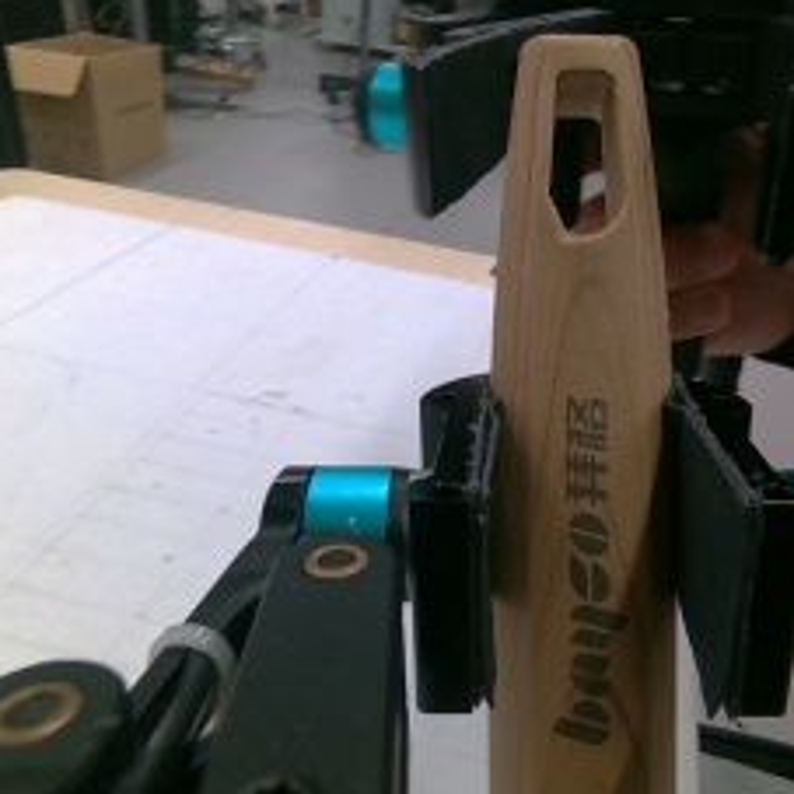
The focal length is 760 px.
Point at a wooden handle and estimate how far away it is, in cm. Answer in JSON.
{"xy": [582, 568], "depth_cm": 8.0}
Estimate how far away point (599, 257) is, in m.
0.082
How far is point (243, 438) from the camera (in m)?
0.353
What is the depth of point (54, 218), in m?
0.538
